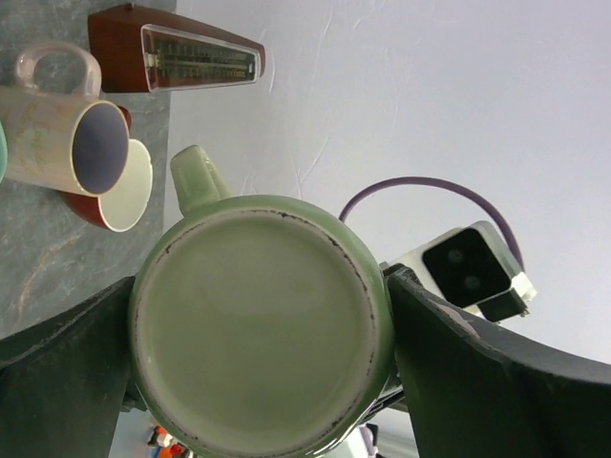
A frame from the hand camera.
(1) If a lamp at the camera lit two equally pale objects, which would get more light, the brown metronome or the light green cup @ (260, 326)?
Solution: The light green cup
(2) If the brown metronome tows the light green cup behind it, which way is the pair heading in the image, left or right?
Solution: Left
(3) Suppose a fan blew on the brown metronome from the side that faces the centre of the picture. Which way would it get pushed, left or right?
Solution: Left
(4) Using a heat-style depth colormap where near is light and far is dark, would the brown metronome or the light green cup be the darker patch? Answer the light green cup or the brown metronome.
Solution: The brown metronome
